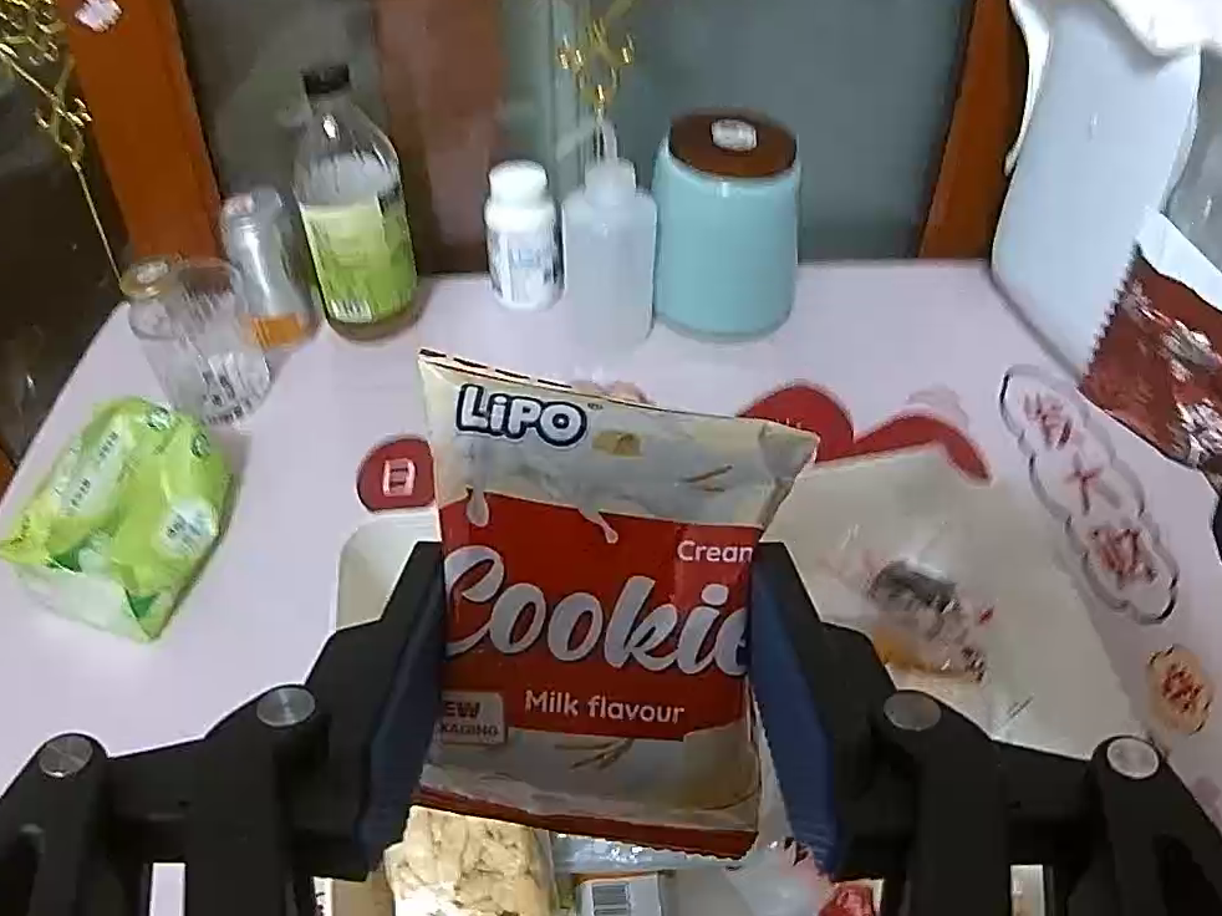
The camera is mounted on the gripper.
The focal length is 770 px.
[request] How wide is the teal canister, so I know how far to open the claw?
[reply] 9.1 cm.
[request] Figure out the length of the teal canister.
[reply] 15.5 cm.
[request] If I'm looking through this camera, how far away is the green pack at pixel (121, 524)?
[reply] 36.2 cm.
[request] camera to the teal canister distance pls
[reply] 45.9 cm.
